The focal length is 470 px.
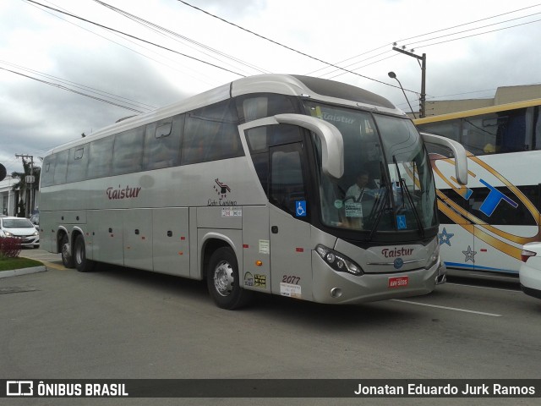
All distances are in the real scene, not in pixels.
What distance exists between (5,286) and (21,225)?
585 inches

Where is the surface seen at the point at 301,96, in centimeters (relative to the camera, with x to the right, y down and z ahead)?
(45, -155, 685)

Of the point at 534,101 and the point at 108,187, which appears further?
the point at 108,187

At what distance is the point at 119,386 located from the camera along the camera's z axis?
469 centimetres

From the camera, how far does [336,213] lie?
643cm

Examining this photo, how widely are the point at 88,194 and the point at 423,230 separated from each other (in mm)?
9719

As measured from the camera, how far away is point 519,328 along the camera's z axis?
22.3 feet

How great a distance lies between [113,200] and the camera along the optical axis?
11930mm

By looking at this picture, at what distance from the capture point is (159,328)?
7.02 metres

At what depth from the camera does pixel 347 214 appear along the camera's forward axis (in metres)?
6.46

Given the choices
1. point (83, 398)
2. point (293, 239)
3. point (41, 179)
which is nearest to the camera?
point (83, 398)

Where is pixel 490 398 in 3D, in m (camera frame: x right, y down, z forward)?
(2.00, 1.77, 4.25)

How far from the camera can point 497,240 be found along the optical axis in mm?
10633

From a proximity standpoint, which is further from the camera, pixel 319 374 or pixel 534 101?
pixel 534 101

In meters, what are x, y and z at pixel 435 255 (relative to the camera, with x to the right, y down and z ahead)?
(2.62, 0.84, 7.44)

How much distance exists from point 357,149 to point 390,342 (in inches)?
107

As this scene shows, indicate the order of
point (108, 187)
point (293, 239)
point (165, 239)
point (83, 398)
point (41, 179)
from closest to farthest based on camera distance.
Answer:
point (83, 398) < point (293, 239) < point (165, 239) < point (108, 187) < point (41, 179)

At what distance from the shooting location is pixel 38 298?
9.88 meters

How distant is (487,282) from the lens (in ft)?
39.0

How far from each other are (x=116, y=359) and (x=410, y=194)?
15.4ft

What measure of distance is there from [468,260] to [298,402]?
8260 millimetres

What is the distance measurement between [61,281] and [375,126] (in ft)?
30.6

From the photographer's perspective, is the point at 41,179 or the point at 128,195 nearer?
the point at 128,195
